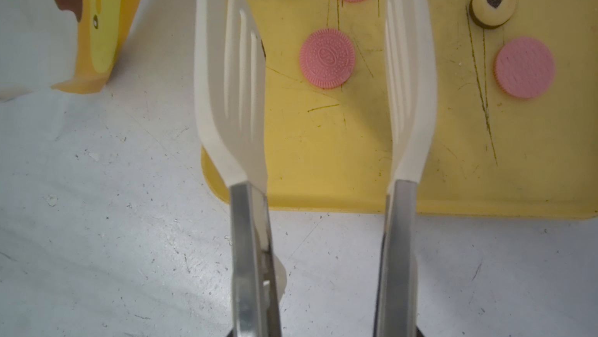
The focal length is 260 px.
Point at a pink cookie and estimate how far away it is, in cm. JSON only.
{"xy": [524, 62], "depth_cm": 19.7}
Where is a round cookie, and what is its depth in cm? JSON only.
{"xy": [493, 4], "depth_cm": 19.7}
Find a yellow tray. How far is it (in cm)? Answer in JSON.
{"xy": [537, 159], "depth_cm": 19.8}
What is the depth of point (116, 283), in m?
0.202
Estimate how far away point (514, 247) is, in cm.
19.7
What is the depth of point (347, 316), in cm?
19.6
